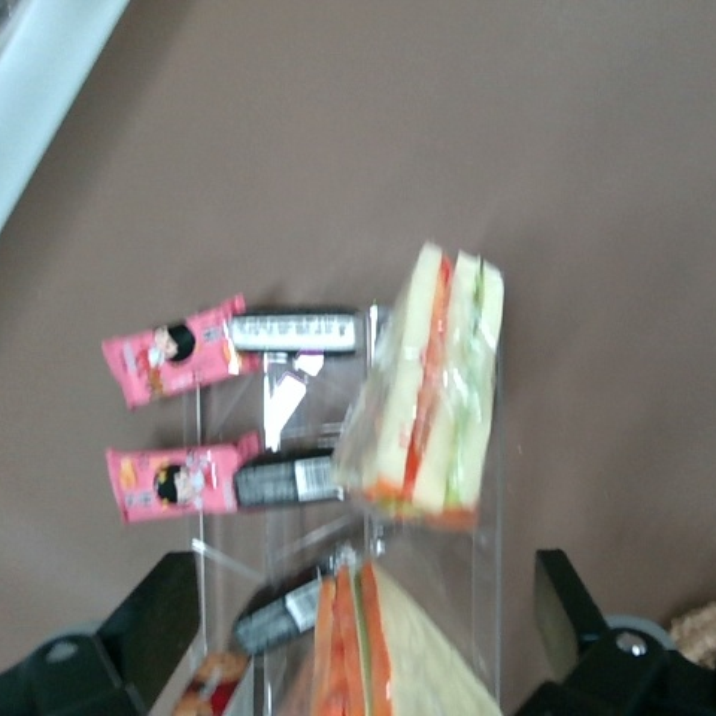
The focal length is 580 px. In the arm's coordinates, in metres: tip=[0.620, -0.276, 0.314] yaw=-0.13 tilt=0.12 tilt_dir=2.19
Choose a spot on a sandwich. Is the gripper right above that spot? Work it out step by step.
Sandwich: pixel (412, 446)
Going straight down, the gripper lands at: (398, 488)
Offset right in the image ≈ 0.005 m
Offset up in the image ≈ 0.015 m
Image right, in the arm's axes = (cos(yaw), sin(yaw)) = (cos(-0.13), sin(-0.13)) = (0.992, -0.130)
Image up, in the arm's axes = (-sin(yaw), cos(yaw)) = (0.130, 0.992)
Move = offset right × image right + offset up × image up = 0.005 × (0.992, -0.130) + 0.015 × (0.130, 0.992) = (0.007, 0.014) m
Target = tip + move = (0.620, -0.276) + (0.007, 0.014) = (0.627, -0.262) m
Distance to move = √(0.007² + 0.014²) = 0.016 m
Lined up (within 0.02 m)? 0.016 < 0.02, so yes
